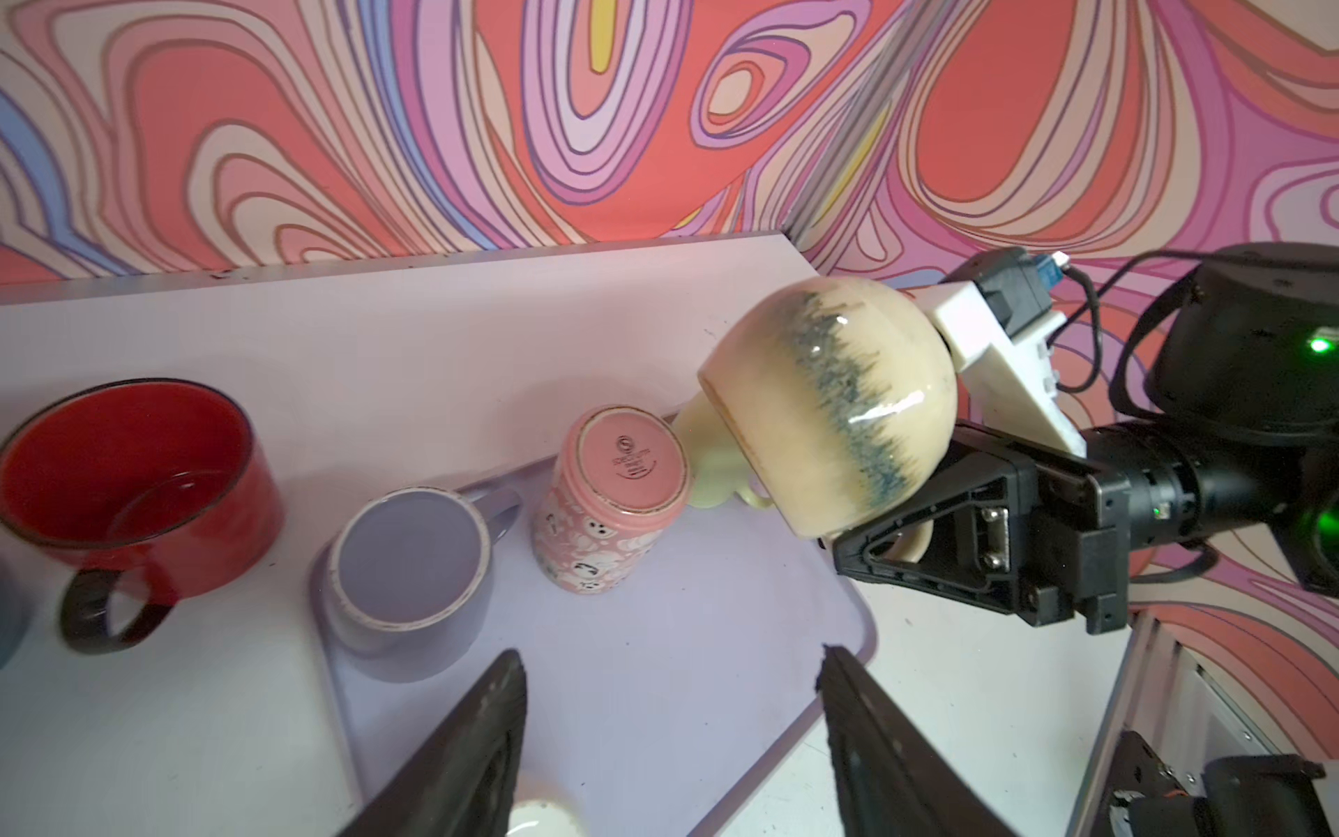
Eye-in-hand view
Swinging the camera left or right: which one points it more away from the red mug at 137,483?
Answer:
Right
Would moving the gripper leftward in the image take it from the lavender mug at 406,591 toward the red mug at 137,483?
Answer:
Yes
For a person standing where the camera is and facing the same way, which hand, left or right, is nearer to the lavender mug at 406,591?
Answer:
Left
